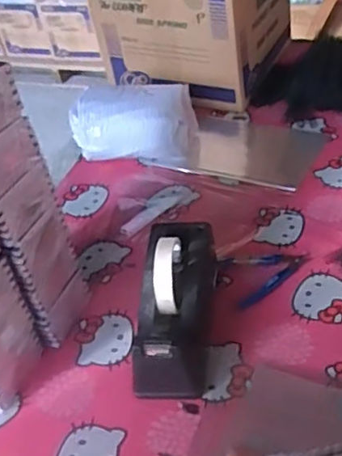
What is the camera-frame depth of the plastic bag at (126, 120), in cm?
102.2
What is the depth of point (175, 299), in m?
0.67
